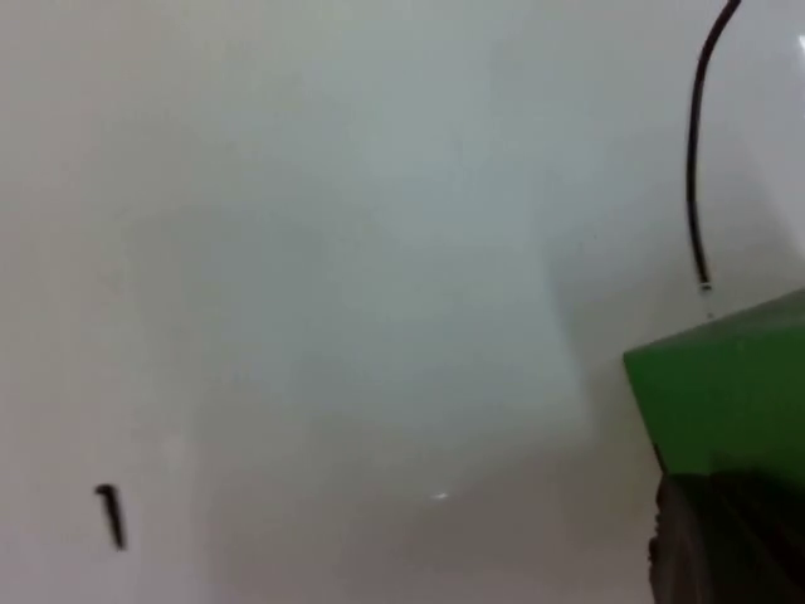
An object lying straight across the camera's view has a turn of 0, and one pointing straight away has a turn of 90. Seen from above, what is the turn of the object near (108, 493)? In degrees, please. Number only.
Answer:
69
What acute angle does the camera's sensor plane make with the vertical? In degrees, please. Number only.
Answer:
73
